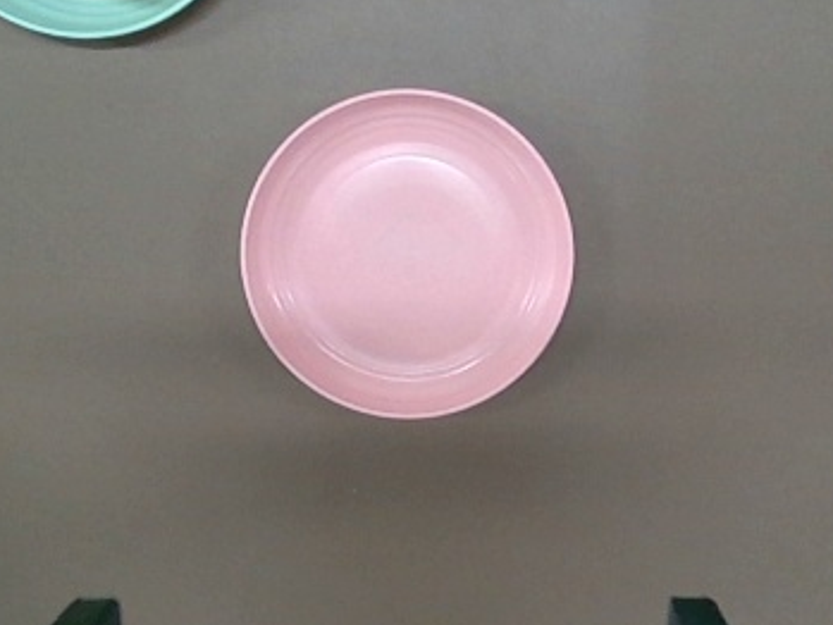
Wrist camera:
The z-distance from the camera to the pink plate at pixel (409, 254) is 57.6 centimetres.
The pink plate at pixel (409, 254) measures 19.7 centimetres across.
